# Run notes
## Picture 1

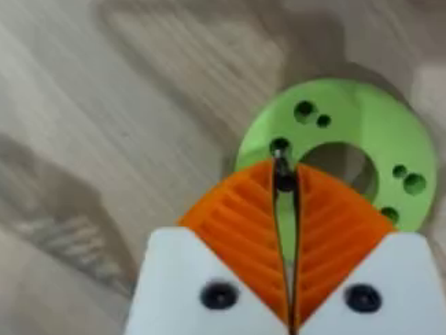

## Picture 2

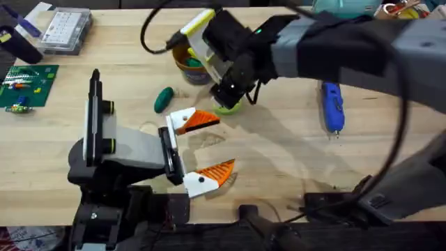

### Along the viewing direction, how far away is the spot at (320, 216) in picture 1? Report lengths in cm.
I'd estimate 16.5 centimeters.

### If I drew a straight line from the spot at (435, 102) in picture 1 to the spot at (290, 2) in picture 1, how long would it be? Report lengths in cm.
7.9 centimeters or so.

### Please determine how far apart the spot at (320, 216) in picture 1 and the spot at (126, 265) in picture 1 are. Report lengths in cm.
roughly 13.2 centimeters

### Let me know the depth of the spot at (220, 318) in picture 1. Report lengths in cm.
It's roughly 12.7 centimeters from the lens.

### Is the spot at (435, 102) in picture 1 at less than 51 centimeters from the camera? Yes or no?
Yes

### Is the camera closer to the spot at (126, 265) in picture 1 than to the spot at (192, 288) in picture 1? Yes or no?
No

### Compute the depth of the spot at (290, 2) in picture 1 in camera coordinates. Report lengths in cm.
Its depth is about 21.4 centimeters.

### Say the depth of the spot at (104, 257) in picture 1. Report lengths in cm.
Roughly 26.4 centimeters.

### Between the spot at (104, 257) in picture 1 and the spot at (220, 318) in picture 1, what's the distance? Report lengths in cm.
I'd say 14.9 centimeters.

